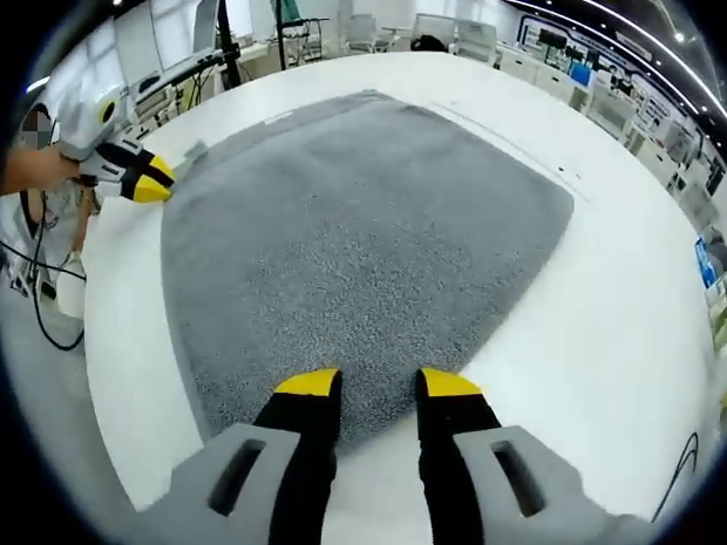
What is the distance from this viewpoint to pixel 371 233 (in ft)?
0.578

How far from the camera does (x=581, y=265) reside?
0.523 ft

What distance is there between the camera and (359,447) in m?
0.109

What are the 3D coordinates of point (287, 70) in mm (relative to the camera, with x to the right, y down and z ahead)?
(-218, -558, 499)

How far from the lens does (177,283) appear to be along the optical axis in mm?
161

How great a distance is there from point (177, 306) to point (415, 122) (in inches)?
12.85

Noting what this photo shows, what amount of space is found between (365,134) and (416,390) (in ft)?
0.864

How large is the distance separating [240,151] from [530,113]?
0.530m

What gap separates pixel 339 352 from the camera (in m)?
0.135

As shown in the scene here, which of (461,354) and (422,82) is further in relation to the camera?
(422,82)

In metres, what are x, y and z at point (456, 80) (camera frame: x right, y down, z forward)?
(0.213, -0.445, 0.418)

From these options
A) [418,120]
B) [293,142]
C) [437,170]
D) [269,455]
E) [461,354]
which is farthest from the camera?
[418,120]

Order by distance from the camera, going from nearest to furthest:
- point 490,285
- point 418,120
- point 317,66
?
point 490,285 → point 418,120 → point 317,66

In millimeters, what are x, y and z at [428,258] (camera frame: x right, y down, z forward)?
(44, -9, 164)

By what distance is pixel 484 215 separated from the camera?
18.4 cm

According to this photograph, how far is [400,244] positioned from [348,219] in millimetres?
44

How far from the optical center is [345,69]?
0.454 metres

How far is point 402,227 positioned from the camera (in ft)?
0.585

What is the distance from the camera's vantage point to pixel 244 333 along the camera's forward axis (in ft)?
0.461

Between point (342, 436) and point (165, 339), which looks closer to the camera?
point (342, 436)

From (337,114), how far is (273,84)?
0.300 metres

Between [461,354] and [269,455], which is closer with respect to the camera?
[269,455]

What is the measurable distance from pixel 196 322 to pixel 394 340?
135 millimetres
